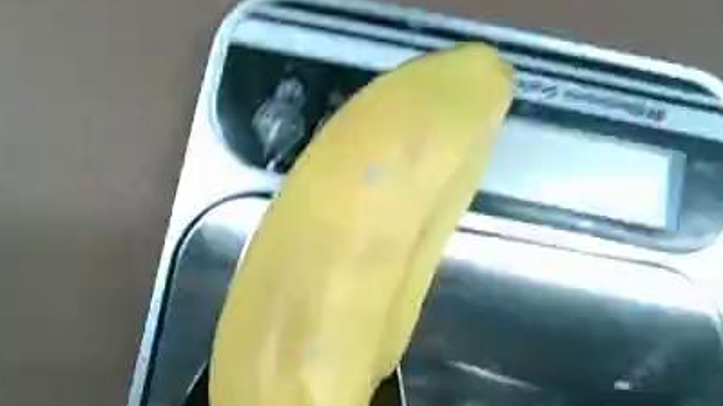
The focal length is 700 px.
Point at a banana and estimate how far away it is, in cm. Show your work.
Pixel: (336, 269)
Opposite edges: (235, 272), (410, 333)
Size in the image = sqrt((410 - 235)**2 + (333 - 272)**2) = 185 px
Physical size ~ 3.8 cm
Depth = focal length * physical size / size in the image = 700 * 3.8 / 185 = 14.4 cm
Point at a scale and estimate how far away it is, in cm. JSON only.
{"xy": [575, 328], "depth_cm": 18.7}
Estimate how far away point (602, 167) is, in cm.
19.6
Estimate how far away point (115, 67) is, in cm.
22.0
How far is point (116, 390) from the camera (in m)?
0.202
